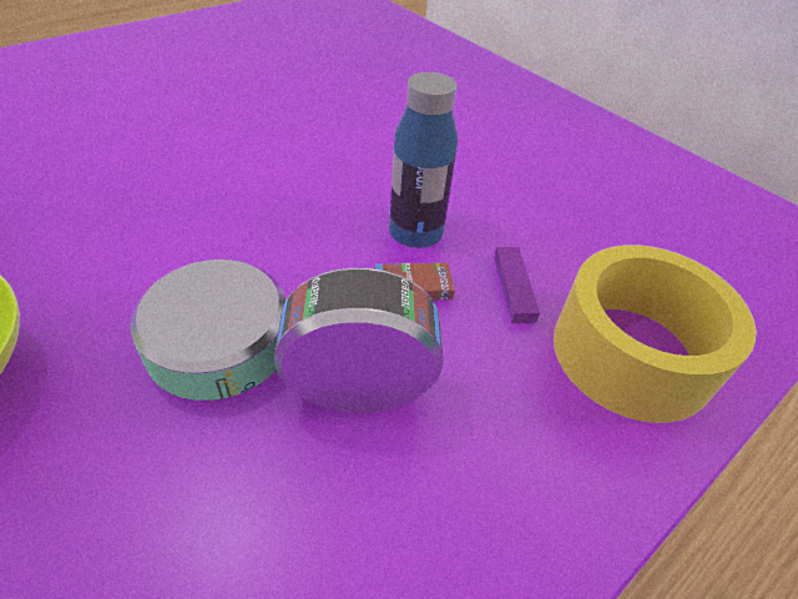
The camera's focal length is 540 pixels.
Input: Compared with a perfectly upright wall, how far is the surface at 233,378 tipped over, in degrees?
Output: 0 degrees
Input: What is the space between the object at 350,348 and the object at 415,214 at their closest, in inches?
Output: 4.2 inches
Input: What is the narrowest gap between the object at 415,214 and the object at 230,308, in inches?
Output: 4.2 inches
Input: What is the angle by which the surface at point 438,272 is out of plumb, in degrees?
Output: 90 degrees
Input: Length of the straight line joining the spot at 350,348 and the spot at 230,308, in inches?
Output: 3.5 inches
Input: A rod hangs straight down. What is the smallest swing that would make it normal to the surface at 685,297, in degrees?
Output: 90 degrees
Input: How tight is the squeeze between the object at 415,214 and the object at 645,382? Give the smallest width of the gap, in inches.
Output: 4.1 inches
